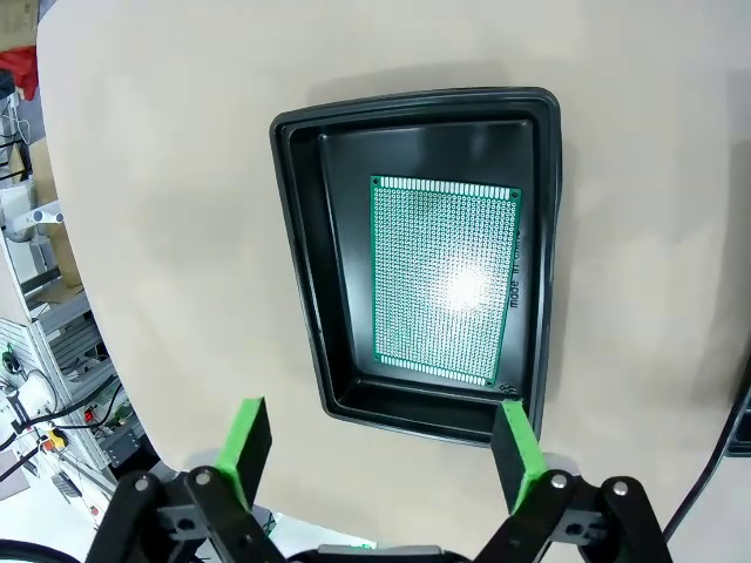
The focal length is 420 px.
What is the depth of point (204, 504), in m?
0.081
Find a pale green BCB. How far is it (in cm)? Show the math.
Position in the image: (446, 278)
Edges: (372, 276), (511, 286)
Span in pixels = √((511 − 372)² + (286 − 276)²) = 139 px
Real span ≈ 8.0 cm
Distance = focal length × real span ÷ span in pixels = 420 × 8.0 ÷ 139 = 24.2 cm
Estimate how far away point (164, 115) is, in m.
0.260
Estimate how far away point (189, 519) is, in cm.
8.6
